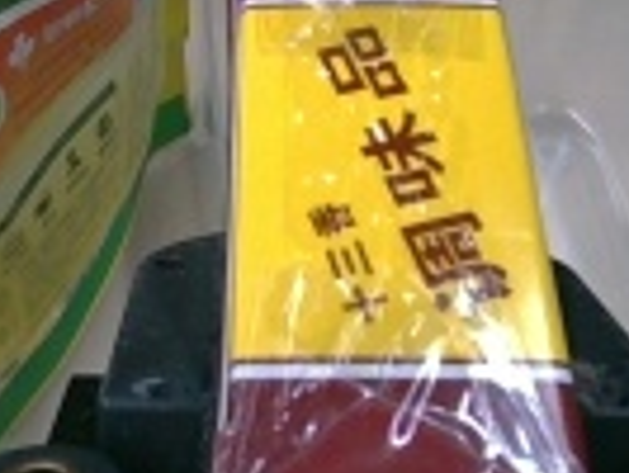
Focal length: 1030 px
hey which is further back, the point at [82, 78] or the point at [257, 290]
Answer: the point at [82, 78]
I'd like the distance from the camera to the point at [342, 267]. (Unit: centimetres)
Answer: 7.6 cm
Say which is more distant from the camera: the point at [253, 271] or the point at [101, 26].
Answer: the point at [101, 26]
From the camera's point of view, is the point at [550, 182] more than 20 cm away? (yes/no)
Answer: yes
the camera and the point at [409, 470] less than 3 cm apart? (yes/no)
Answer: no
Report the point-to-point distance between the point at [409, 470] and the point at [342, 267]. (Unit: centimetres)
Answer: 1.6 cm
How far apart are the point at [82, 78] and the point at [550, 182] in real space, point to point? (Unit: centimetres)
Answer: 17.8 cm
